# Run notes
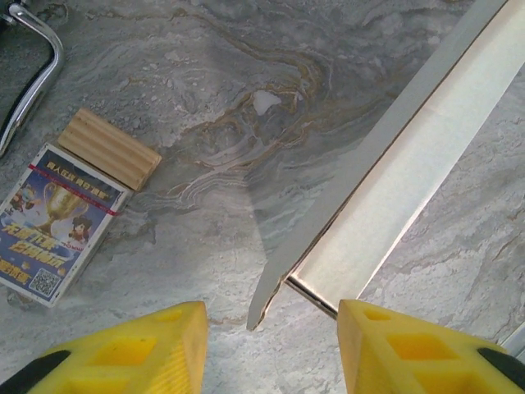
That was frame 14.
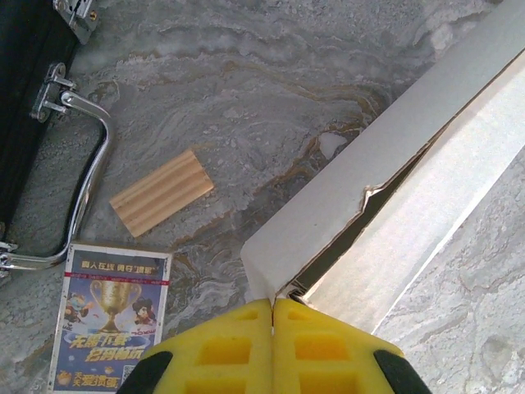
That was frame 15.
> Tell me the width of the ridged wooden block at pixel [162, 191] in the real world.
2.9 cm
